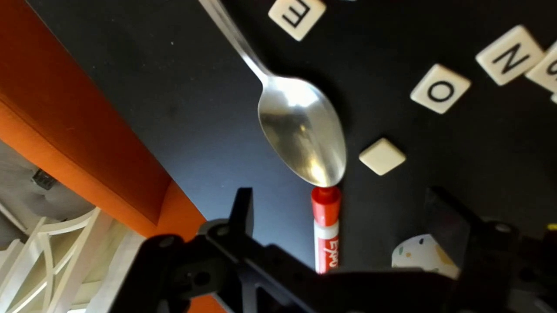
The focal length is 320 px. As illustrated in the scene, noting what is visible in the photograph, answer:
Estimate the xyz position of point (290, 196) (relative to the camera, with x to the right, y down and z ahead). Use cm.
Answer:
(0.7, 2.6, 22.1)

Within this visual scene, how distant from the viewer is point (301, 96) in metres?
0.159

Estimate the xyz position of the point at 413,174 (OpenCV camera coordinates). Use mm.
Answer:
(78, 9, 189)

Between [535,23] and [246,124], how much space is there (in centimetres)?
13.9

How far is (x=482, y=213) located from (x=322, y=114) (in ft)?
0.413

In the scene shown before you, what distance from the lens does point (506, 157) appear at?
17.0cm

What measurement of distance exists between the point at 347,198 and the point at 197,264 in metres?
0.126

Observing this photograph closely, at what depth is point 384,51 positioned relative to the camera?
0.476 feet

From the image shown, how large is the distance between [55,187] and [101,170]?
17.12 inches

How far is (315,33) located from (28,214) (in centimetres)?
151.5

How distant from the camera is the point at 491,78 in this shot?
14.5 centimetres

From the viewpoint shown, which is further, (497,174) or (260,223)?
(260,223)

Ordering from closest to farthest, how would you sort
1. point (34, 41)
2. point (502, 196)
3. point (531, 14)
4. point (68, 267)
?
point (531, 14)
point (502, 196)
point (34, 41)
point (68, 267)

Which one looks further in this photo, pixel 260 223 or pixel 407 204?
pixel 260 223

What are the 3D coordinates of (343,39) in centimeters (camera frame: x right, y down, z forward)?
(2.8, -5.4, 14.4)

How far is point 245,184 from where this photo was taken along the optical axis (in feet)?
0.729

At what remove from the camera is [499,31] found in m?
0.131

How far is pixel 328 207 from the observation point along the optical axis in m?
0.197

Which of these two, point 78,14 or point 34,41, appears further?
point 34,41

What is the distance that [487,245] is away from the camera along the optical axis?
0.329 ft

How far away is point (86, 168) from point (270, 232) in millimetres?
543

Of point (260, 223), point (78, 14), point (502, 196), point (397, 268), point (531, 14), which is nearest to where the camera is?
point (397, 268)

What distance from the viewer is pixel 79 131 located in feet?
2.092
